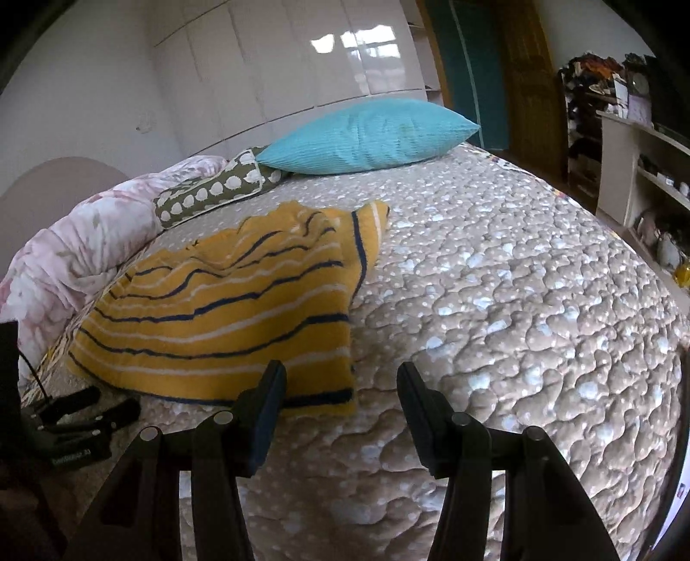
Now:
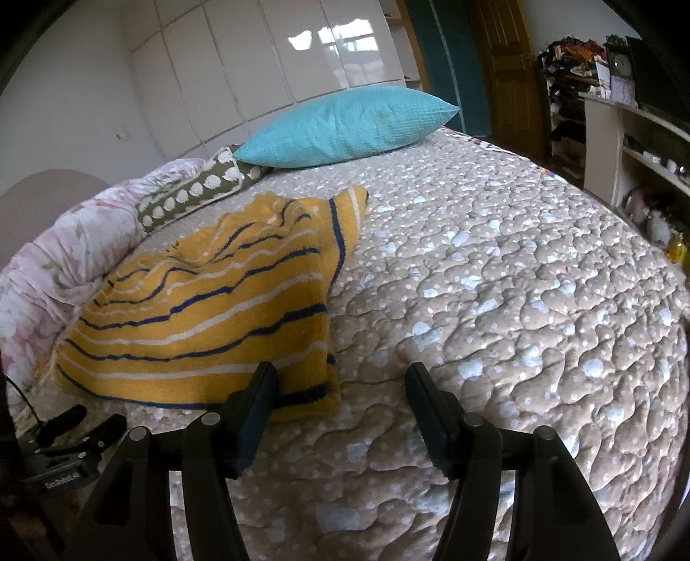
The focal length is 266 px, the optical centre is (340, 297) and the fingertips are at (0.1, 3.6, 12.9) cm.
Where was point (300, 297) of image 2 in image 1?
[324, 306]
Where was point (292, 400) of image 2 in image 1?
[307, 401]
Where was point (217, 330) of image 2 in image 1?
[242, 334]
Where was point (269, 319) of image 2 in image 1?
[295, 327]
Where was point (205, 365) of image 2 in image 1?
[228, 365]
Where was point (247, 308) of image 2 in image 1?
[275, 315]
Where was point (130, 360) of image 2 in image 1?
[149, 355]
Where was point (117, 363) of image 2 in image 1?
[135, 356]
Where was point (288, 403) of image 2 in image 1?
[303, 404]
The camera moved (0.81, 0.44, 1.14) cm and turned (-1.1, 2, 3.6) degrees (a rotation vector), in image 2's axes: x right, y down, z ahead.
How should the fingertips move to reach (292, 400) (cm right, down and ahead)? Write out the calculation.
Match in image 1: (307, 401)
Lens distortion: too large to triangulate
Depth ≈ 11.3 cm
Right of the camera ≈ -2.2 cm
Down from the camera ≈ 4.7 cm
From the fingertips = (right, down, depth) - fingertips = (-2.2, 4.7, 11.3) - (0.1, 3.6, 12.9) = (-2.3, 1.1, -1.6) cm
If I closed now, would that point be between the fingertips? maybe
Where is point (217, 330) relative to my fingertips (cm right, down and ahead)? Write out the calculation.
Match in image 1: (242, 334)
Lens distortion: too large to triangulate
Depth ≈ 14.9 cm
Right of the camera ≈ -7.5 cm
Down from the camera ≈ 2.0 cm
From the fingertips = (right, down, depth) - fingertips = (-7.5, 2.0, 14.9) - (0.1, 3.6, 12.9) = (-7.6, -1.6, 2.0) cm
If I closed now, would that point be between the fingertips? no
